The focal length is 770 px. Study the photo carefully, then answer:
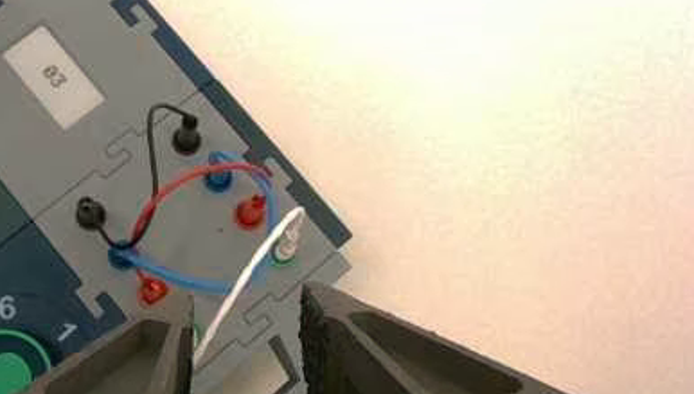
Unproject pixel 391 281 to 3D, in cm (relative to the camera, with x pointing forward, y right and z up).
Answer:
(45.6, 2.3, -4.9)

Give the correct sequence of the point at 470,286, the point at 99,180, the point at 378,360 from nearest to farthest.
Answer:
the point at 378,360 < the point at 99,180 < the point at 470,286

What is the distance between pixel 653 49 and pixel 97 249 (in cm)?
38.0

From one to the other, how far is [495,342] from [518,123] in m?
0.14

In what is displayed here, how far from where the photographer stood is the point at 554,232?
1.595 ft

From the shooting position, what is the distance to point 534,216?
48.5 cm

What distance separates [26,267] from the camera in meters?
0.33

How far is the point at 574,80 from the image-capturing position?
51.0 centimetres

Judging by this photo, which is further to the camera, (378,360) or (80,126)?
(80,126)

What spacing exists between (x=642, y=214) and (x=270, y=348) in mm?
248

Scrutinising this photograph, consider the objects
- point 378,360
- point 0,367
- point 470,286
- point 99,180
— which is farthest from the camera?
point 470,286

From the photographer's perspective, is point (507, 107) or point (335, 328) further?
point (507, 107)

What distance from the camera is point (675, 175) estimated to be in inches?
20.18

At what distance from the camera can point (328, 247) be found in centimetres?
36.2

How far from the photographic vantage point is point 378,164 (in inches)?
18.46

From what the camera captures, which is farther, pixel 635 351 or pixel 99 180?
pixel 635 351

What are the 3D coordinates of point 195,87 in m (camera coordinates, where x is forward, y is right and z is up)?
(0.362, -0.074, 0.053)

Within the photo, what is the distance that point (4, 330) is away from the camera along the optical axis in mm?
299

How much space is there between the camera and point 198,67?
0.36m

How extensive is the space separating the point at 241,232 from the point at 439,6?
0.747 feet

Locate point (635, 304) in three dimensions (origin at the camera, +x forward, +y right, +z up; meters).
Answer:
(0.489, 0.165, -0.063)

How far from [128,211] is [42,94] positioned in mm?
71

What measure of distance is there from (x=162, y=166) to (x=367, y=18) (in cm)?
19.4
